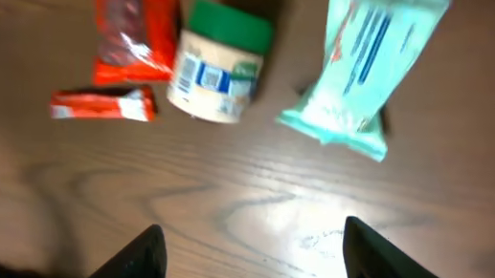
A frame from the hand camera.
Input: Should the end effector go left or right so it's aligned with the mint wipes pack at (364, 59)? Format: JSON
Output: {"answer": "right"}
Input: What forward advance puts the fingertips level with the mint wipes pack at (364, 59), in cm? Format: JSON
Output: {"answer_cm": 15.5}
